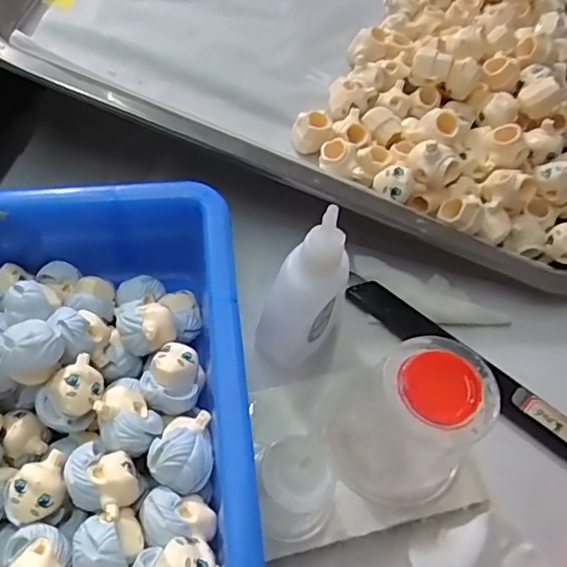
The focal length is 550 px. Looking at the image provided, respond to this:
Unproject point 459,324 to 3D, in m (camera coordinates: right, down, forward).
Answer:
(0.086, 0.021, 0.298)

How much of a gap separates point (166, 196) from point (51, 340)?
0.268 feet

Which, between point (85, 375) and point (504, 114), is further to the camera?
point (504, 114)

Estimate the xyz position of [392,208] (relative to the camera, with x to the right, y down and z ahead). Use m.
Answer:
(0.050, -0.036, 0.280)

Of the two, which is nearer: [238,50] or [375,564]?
[375,564]

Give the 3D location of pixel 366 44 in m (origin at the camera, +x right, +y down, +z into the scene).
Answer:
(0.044, -0.135, 0.326)

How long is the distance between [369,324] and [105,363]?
0.445 ft

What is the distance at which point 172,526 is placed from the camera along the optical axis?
0.630 ft

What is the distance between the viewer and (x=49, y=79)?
23.6cm

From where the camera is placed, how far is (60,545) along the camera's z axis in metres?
0.181

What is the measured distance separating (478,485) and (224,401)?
0.399 ft

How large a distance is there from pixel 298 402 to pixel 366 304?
0.219 ft

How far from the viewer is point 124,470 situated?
19.4cm

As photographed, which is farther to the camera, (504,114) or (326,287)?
(504,114)

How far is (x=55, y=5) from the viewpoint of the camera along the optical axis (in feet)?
0.911

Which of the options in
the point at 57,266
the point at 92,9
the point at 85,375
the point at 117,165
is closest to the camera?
the point at 85,375

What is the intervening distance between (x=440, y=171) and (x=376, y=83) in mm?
67

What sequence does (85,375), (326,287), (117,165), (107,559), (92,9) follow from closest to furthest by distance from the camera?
(107,559)
(85,375)
(326,287)
(92,9)
(117,165)

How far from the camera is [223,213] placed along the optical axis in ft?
0.790

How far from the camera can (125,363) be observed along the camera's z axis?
23.7 centimetres

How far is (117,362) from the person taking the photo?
0.773 feet

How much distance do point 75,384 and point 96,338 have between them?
28 millimetres

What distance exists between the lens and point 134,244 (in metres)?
0.262
